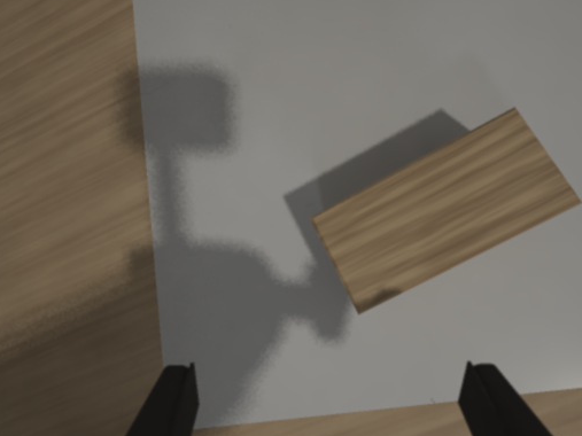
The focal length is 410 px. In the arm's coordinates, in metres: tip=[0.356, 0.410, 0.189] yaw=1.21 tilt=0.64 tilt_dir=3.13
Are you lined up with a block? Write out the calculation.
Block: at (442, 210)
Spot straight below the gripper: (362, 336)
Offset right in the image ≈ 0.037 m
Offset up in the image ≈ 0.053 m
Image right, in the arm's axes = (cos(yaw), sin(yaw)) = (cos(1.21), sin(1.21)) = (0.353, 0.936)
Image up, in the arm's axes = (-sin(yaw), cos(yaw)) = (-0.936, 0.353)
Move = offset right × image right + offset up × image up = 0.037 × (0.353, 0.936) + 0.053 × (-0.936, 0.353) = (-0.037, 0.053) m
New position = tip + move = (0.356, 0.410) + (-0.037, 0.053) = (0.319, 0.463) m
Distance to move = √((-0.037)² + 0.053²) = 0.065 m
Lined up (within 0.02 m)? 0.065 ≥ 0.02, so no
